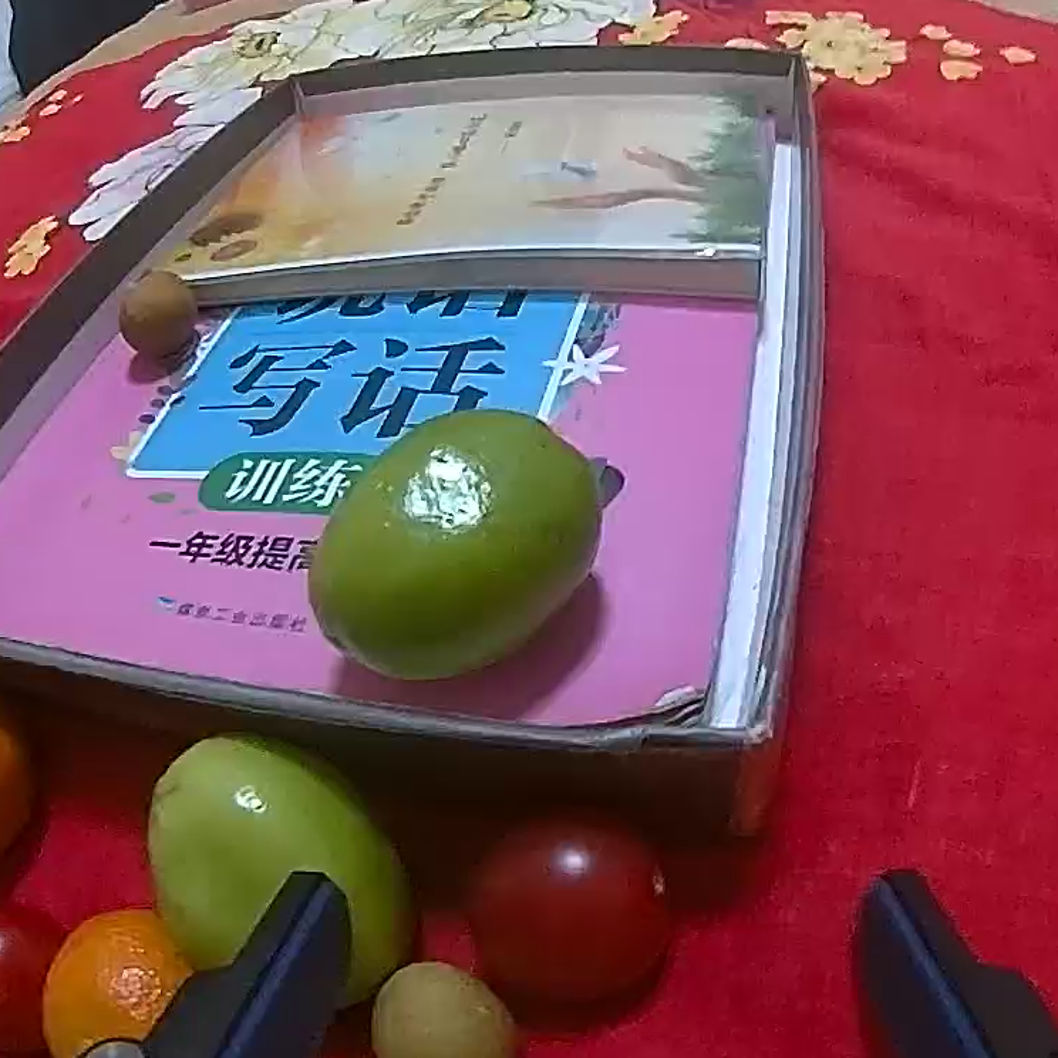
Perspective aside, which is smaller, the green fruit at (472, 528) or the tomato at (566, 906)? the tomato
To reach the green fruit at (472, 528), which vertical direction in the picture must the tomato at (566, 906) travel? up
